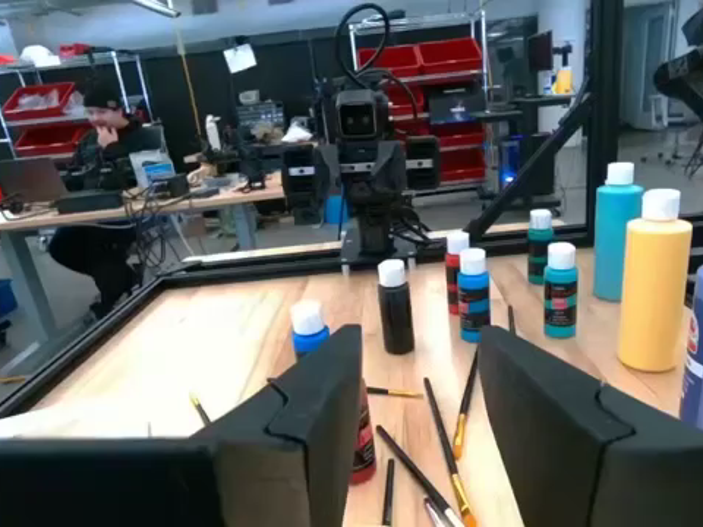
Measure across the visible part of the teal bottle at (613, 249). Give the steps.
Physical size ≈ 16.3 cm
Endpoints: (607, 299), (624, 162)
Size in the image = √((624 - 607)² + (299 - 162)²) = 138 px
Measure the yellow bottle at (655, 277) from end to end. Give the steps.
Physical size ≈ 16.3 cm
Endpoints: (650, 371), (661, 190)
Size in the image = √((661 - 650)² + (371 - 190)²) = 181 px
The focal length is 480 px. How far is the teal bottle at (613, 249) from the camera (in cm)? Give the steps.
Depth = focal length · physical size / size in the image = 480 · 16.3 / 138 = 56.7 cm
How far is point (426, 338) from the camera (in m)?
0.540
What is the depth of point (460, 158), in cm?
439.5
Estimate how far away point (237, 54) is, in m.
4.346
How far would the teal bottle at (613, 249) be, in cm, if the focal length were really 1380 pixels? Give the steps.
Depth = focal length · physical size / size in the image = 1380 · 16.3 / 138 = 163.0 cm
